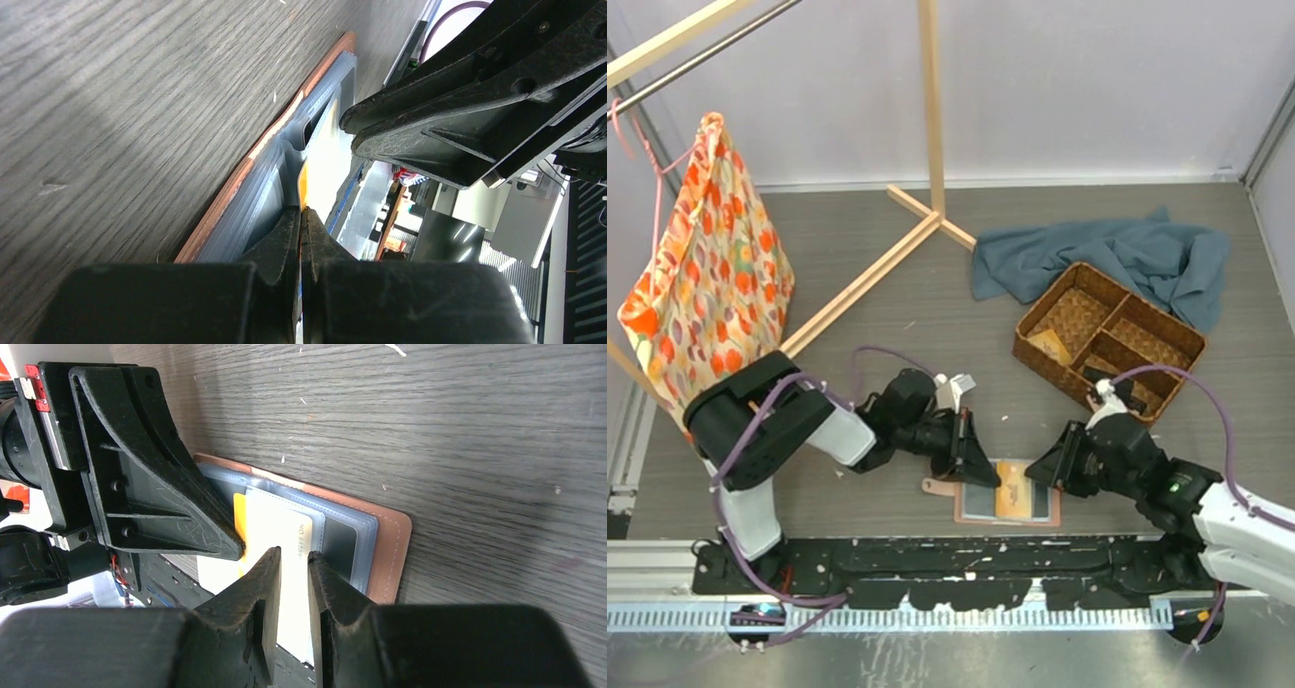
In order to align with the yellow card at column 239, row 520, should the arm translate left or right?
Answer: left
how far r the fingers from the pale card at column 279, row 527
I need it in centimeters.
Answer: 2.0
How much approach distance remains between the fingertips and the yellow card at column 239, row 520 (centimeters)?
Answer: 3.3
